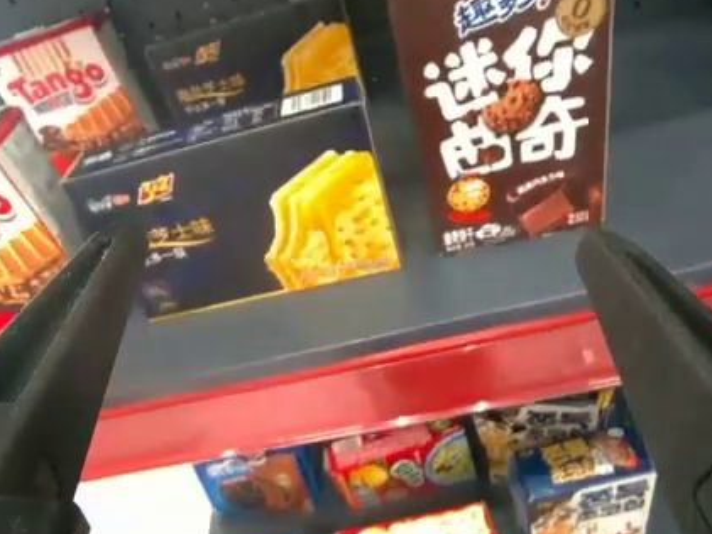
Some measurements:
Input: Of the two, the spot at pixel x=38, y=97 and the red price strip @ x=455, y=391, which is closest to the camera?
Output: the red price strip @ x=455, y=391
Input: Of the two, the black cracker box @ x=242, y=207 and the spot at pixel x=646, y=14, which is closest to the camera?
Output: the black cracker box @ x=242, y=207
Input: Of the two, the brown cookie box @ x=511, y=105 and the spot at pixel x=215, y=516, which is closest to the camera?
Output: the brown cookie box @ x=511, y=105
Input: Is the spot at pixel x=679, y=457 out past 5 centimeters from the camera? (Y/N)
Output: Y
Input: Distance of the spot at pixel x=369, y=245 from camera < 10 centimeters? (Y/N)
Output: N
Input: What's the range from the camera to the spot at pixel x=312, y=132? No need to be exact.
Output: about 26 centimeters
